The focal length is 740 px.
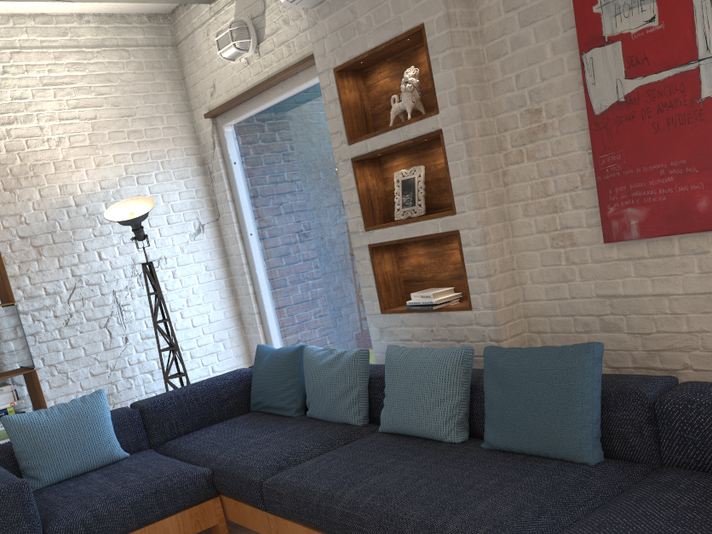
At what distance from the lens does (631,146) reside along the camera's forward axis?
9.25 ft

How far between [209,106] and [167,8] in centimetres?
71

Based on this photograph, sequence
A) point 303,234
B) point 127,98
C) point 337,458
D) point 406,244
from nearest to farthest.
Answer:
point 337,458
point 406,244
point 303,234
point 127,98

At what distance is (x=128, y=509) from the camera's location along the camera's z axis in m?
3.23

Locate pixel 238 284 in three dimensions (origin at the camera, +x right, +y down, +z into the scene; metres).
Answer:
(-0.87, 0.14, 5.57)

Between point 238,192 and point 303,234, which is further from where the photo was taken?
point 238,192

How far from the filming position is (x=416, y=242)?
3.91 metres

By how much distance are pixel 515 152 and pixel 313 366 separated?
4.86 feet

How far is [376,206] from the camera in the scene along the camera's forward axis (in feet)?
13.1

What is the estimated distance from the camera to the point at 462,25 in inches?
130

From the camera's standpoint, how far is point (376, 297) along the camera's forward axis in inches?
157

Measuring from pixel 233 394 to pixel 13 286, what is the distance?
1.58 m

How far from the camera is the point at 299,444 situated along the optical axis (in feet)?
11.3

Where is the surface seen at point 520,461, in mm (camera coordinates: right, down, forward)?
(601, 702, 2621)

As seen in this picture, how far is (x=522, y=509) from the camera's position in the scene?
2.21 m

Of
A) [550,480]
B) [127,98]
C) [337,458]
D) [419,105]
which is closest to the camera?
[550,480]

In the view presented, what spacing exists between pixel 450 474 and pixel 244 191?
325cm

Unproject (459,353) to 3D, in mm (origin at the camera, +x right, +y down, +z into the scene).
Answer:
(429, 359, 3053)

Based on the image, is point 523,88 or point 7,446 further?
point 7,446

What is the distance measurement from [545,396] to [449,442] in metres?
0.58

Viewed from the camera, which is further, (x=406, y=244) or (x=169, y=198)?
(x=169, y=198)

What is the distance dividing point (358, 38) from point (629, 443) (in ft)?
7.43

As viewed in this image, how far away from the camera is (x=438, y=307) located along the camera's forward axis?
3.59 meters
